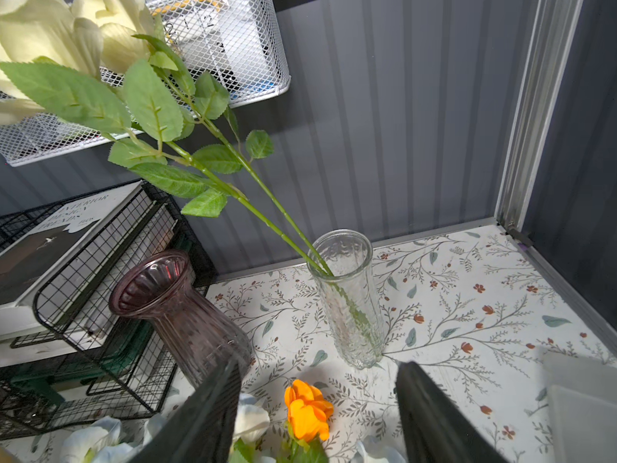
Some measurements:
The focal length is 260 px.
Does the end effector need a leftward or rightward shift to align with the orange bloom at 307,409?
Left.
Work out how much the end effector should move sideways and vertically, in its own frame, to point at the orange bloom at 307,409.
Left: 1.7 centimetres; down: 24.1 centimetres.
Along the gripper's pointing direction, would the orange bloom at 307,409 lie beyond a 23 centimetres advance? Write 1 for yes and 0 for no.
0
